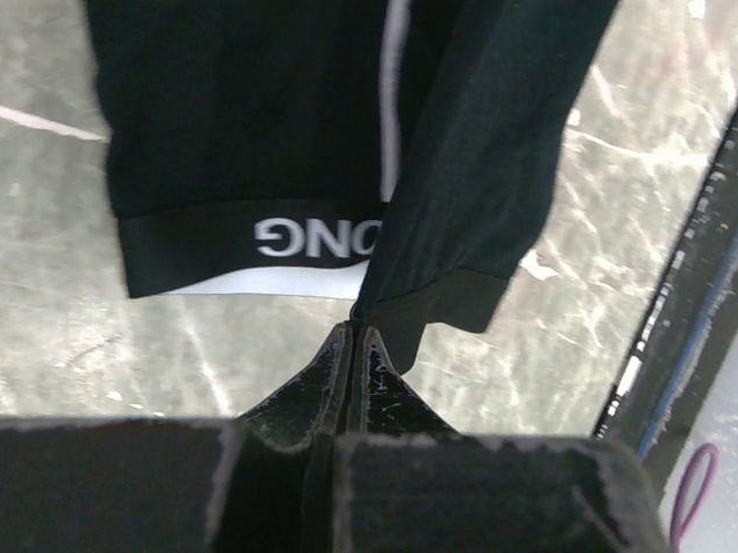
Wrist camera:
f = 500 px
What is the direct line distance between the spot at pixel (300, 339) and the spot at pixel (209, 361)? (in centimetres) approx 4.2 centimetres
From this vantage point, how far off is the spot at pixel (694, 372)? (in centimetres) Looks like 39.4 centimetres.
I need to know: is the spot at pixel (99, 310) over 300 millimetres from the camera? nope
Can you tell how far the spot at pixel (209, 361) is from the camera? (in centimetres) Roughly 22.1 centimetres.
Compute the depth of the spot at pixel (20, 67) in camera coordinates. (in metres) Estimated at 0.163 metres.
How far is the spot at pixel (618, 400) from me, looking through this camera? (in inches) The depth is 14.5 inches.
